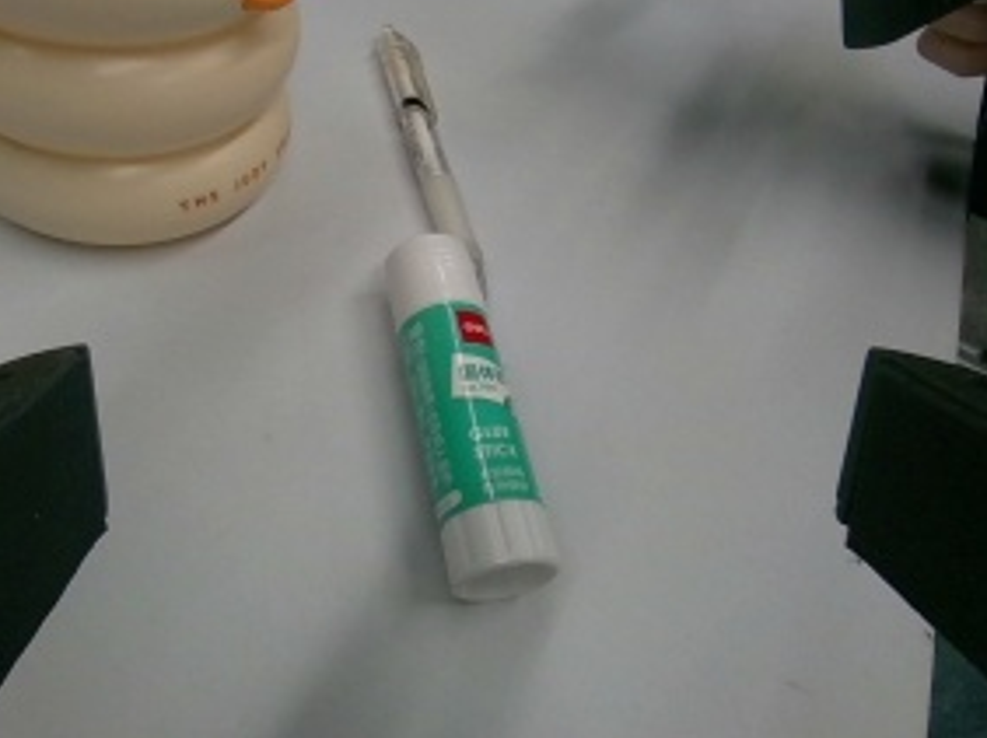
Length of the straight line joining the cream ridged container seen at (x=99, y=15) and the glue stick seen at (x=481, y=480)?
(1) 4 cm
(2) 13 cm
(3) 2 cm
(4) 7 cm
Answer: 2
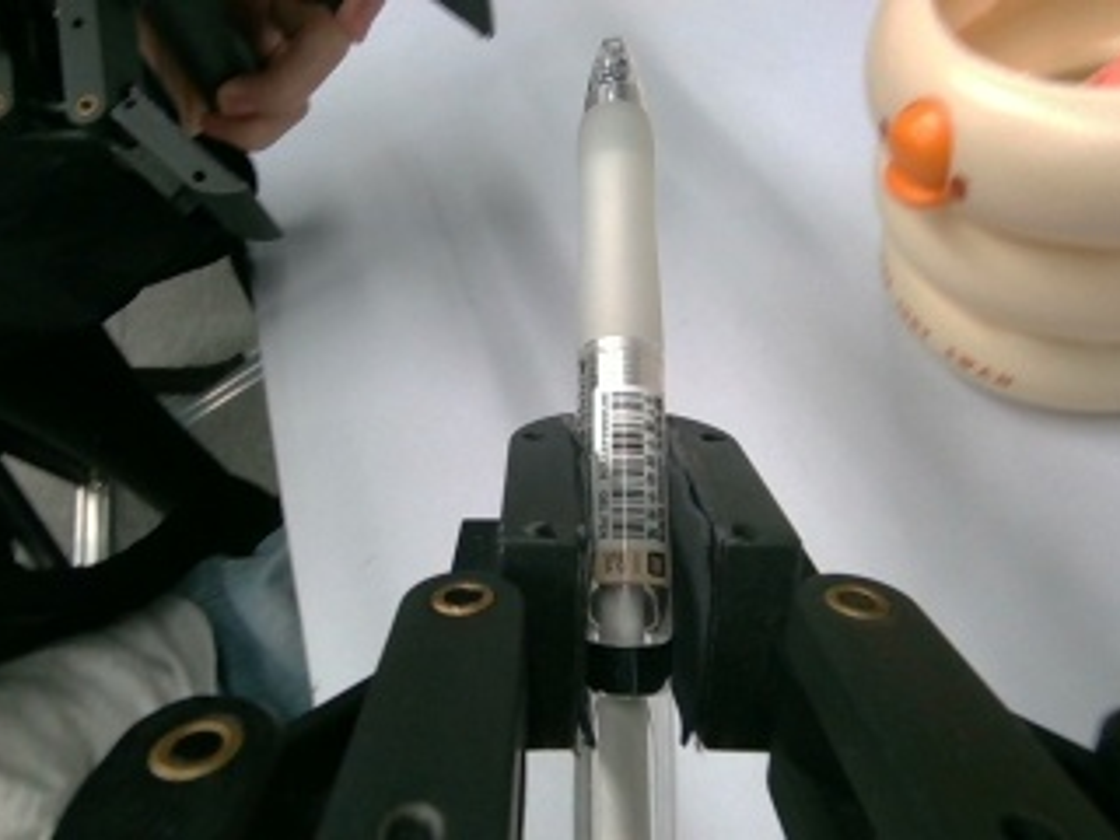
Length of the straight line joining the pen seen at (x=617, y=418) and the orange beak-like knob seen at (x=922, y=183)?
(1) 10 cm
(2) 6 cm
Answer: 1
